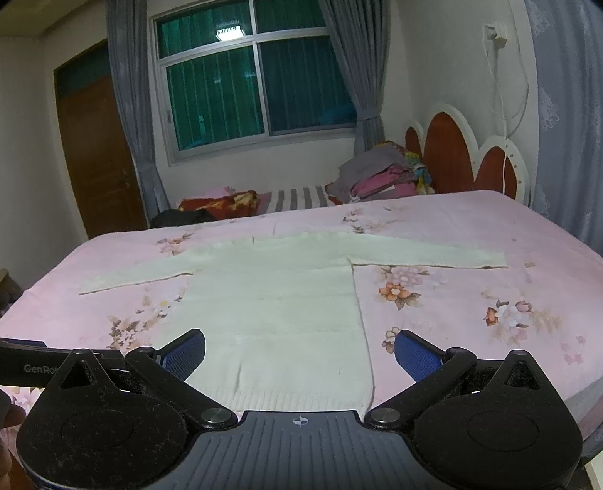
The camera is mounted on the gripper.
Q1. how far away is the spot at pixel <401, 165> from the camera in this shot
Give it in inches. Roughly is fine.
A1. 63 in

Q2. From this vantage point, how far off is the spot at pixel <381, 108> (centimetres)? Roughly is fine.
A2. 201 cm

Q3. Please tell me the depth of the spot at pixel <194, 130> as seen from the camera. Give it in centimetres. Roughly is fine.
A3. 210 cm

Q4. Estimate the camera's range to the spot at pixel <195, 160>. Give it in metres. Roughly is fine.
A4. 2.15 m

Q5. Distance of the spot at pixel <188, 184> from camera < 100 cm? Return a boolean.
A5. false

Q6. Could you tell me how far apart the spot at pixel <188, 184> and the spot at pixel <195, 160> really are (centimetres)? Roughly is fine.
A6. 21 cm

